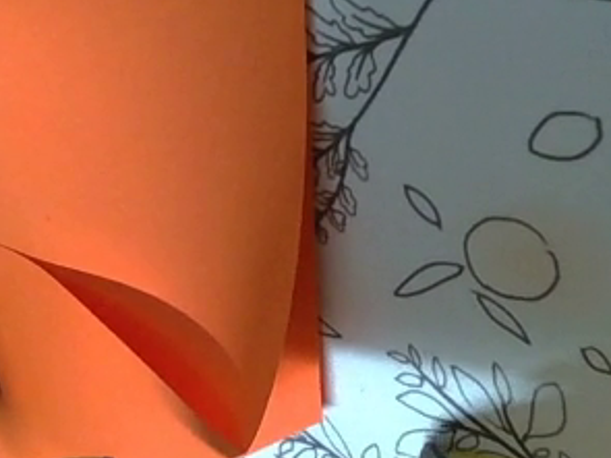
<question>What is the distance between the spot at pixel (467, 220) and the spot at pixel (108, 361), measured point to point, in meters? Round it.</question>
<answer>I get 0.07 m.</answer>
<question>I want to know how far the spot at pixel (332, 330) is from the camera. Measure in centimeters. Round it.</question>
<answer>It's about 10 cm away.</answer>
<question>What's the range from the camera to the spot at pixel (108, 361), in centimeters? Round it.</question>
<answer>About 12 cm.</answer>
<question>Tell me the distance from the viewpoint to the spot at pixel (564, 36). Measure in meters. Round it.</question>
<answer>0.06 m or so.</answer>
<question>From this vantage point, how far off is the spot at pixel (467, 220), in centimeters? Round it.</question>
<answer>Somewhere near 8 cm.</answer>
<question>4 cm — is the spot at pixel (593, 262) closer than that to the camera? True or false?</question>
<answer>false</answer>
